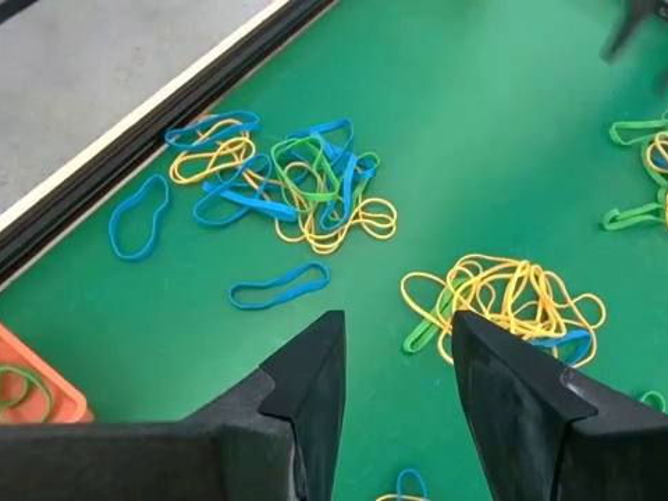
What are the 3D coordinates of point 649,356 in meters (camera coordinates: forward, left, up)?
(0.352, -0.259, -0.087)

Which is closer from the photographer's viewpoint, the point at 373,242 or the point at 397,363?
the point at 397,363

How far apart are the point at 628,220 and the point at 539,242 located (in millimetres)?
93

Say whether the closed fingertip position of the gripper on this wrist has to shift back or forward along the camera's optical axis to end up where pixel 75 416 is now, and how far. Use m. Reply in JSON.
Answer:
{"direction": "forward", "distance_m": 0.148}

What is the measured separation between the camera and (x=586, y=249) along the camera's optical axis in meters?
0.388

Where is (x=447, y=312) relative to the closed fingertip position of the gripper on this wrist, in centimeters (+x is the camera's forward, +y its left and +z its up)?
(24.1, -7.3, -2.9)

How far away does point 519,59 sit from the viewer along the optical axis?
0.475 m

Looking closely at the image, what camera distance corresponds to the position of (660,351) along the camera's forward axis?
0.355 metres

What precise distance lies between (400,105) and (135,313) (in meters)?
0.299

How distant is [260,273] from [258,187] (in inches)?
2.90

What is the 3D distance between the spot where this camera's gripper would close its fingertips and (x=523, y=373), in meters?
0.041

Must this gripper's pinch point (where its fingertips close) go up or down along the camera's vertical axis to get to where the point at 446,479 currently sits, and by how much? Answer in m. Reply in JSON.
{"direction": "down", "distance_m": 0.139}

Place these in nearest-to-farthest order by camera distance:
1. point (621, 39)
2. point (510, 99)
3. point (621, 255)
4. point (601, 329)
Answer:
point (621, 39), point (601, 329), point (621, 255), point (510, 99)

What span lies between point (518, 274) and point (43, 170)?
4.522 feet

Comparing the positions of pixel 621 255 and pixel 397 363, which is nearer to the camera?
pixel 397 363

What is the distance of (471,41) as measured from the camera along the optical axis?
0.480 m

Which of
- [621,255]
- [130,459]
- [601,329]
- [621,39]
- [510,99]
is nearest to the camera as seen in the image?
[130,459]

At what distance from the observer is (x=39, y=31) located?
1.514 m

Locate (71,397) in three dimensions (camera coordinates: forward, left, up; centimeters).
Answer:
(25.5, 14.5, -8.2)

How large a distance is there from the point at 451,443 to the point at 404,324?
3.59 inches

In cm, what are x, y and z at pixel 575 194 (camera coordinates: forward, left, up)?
(41.1, -22.7, 5.3)

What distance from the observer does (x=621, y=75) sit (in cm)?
47.9

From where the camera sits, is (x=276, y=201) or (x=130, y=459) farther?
(x=276, y=201)

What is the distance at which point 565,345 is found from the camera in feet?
1.147

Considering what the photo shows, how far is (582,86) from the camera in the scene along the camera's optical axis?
0.467 metres

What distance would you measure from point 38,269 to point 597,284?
44.9 cm

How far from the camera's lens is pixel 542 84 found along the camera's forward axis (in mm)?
464
